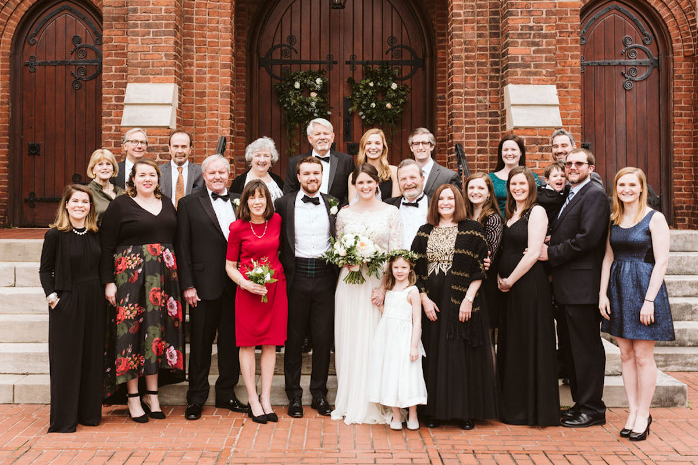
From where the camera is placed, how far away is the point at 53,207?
9531mm

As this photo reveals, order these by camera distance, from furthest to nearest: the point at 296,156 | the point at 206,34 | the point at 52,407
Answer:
the point at 206,34 → the point at 296,156 → the point at 52,407

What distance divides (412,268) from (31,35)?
766cm

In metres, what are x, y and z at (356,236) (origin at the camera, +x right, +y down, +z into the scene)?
(0.06, 0.03, 4.79)

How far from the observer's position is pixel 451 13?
27.2 ft

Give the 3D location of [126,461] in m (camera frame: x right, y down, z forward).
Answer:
(-1.44, 1.49, 4.08)

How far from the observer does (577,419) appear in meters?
4.79

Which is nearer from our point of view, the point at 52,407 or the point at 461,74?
the point at 52,407

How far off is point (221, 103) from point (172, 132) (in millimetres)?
786

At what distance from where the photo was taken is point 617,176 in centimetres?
459

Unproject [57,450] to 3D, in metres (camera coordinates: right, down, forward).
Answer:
(-1.97, 1.48, 4.26)

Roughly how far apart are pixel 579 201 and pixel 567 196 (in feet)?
0.88

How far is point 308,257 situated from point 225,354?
41.7 inches

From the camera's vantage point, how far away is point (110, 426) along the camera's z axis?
476cm

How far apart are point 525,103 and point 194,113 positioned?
13.8 feet

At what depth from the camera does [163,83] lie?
25.6 ft

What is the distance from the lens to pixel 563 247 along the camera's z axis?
474 centimetres

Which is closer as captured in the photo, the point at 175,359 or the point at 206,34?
the point at 175,359

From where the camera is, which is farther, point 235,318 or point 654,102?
point 654,102

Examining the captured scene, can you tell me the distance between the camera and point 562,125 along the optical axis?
7.73 m

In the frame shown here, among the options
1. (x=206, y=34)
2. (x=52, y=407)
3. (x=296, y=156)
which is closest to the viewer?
(x=52, y=407)

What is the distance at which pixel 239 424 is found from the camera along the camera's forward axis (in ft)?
15.8

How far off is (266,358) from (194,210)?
4.31 feet
